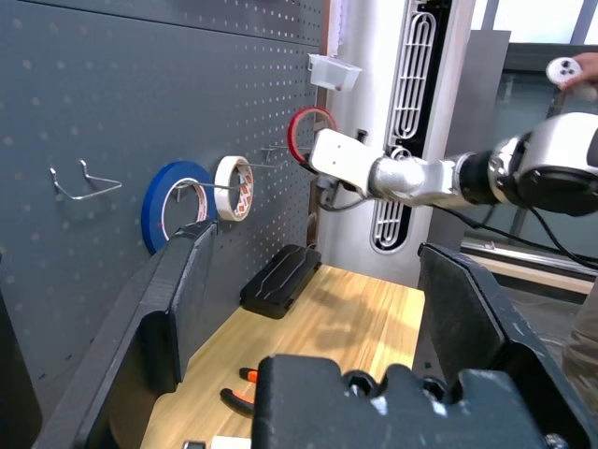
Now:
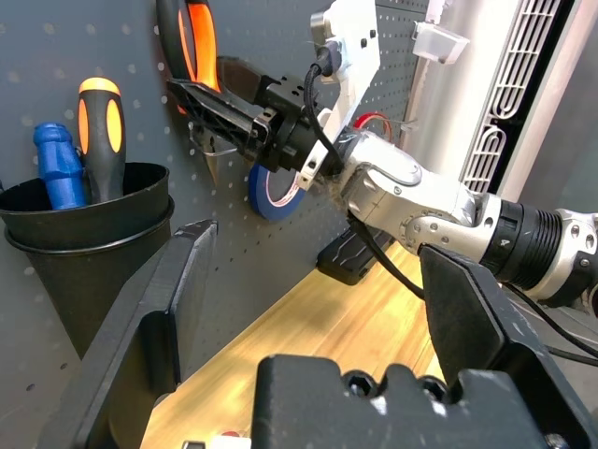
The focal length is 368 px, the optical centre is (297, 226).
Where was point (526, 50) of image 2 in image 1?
[414, 77]
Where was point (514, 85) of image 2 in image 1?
[410, 108]
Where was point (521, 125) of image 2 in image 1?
[422, 144]
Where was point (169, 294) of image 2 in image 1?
on the gripper
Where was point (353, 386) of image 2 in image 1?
on the gripper
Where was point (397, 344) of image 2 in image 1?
hidden
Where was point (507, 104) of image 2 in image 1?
[407, 125]
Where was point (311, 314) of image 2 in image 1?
[237, 357]
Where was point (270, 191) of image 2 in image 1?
[169, 231]
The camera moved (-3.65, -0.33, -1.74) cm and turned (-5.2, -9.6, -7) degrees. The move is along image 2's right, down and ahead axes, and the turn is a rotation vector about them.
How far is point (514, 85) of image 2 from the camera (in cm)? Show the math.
Match in image 1: (410, 108)
Lens distortion: small
Without the rotation = (410, 108) rotated by (5.2, 9.6, 7) degrees = (505, 80)
Shift in x = 505 - 514 = -9 px, too small to triangulate
Estimated depth ≈ 86.8 cm
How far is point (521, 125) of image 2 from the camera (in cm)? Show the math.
Match in image 1: (422, 144)
Lens distortion: small
Without the rotation = (422, 144) rotated by (5.2, 9.6, 7) degrees = (512, 122)
Shift in x = 512 - 521 = -9 px, too small to triangulate
Estimated depth ≈ 94.4 cm
